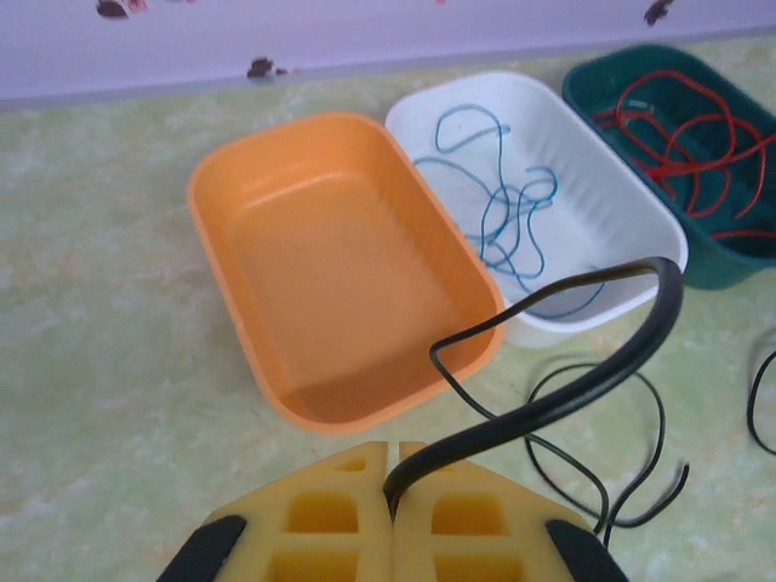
### what is distance of the orange bin at (343, 267) to the camera
Answer in cm. Leave out the unit.
39.0

### how wide is the orange bin at (343, 267), more than 10 cm? Return a boolean.
True

### What distance is the teal bin at (720, 263) from the camera at, in cm? Leave out the unit.
35.6

